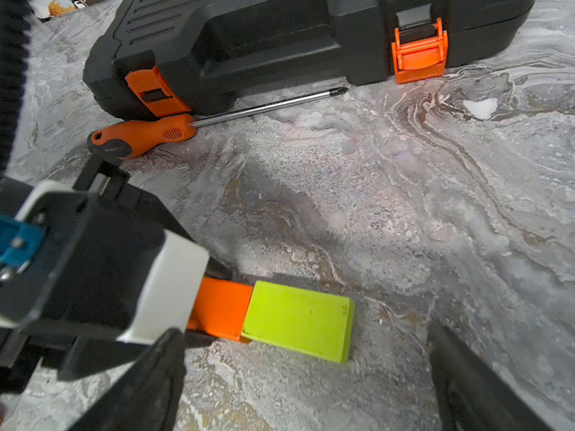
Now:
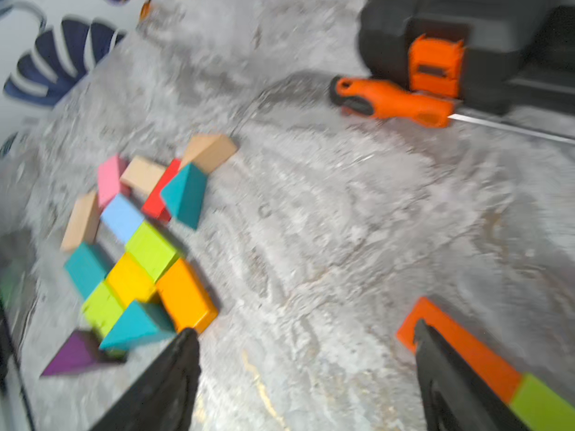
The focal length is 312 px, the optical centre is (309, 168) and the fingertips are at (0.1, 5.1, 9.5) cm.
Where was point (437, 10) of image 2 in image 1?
[128, 49]
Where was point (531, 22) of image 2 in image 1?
[191, 34]
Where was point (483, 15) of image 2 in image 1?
[157, 41]
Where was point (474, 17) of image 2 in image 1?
[152, 44]
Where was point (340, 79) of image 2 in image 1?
[93, 134]
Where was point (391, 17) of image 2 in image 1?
[101, 67]
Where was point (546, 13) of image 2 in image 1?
[201, 26]
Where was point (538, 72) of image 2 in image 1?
[216, 66]
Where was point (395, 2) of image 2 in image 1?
[102, 55]
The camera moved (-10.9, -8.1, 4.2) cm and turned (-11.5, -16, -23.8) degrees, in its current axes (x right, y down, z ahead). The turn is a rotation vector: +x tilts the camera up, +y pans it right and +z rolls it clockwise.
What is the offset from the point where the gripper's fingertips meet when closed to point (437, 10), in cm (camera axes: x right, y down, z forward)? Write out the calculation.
In image 1: (128, 49)
Lens distortion: small
Without the rotation = (128, 49) rotated by (11.5, 16, 23.8) degrees = (289, -62)
Parallax in x = 289 − 437 = -148 px
Pixels from centre = 289 − 309 = -20 px
Depth = (focal length × move right − pixels from centre × move ahead) ÷ parallax = (312 × (-10.9) − (-20) × 4.2) ÷ (-148) = (-3400.8 − (-84)) ÷ (-148) = -3316.8 ÷ (-148) = 22.4 cm
Right of the camera ≈ 9.2 cm
Down from the camera ≈ -10.6 cm
From the fingertips = (right, down, depth) − fingertips = (9.2, -10.6, 22.4) − (0.1, 5.1, 9.5) = (9.1, -15.7, 12.9) cm
If I closed now, would that point be between the fingertips? no
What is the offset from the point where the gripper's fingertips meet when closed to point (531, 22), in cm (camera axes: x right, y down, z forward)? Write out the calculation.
In image 1: (191, 34)
Lens distortion: small
Without the rotation = (191, 34) rotated by (11.5, 16, 23.8) degrees = (354, -62)
Parallax in x = 354 − 531 = -177 px
Pixels from centre = 354 − 309 = 45 px
Depth = (focal length × move right − pixels from centre × move ahead) ÷ parallax = (312 × (-10.9) − 45 × 4.2) ÷ (-177) = (-3400.8 − 189) ÷ (-177) = -3589.8 ÷ (-177) = 20.3 cm
Right of the camera ≈ 14.5 cm
Down from the camera ≈ -8.9 cm
From the fingertips = (right, down, depth) − fingertips = (14.5, -8.9, 20.3) − (0.1, 5.1, 9.5) = (14.4, -14.0, 10.8) cm
If I closed now, would that point be between the fingertips? no
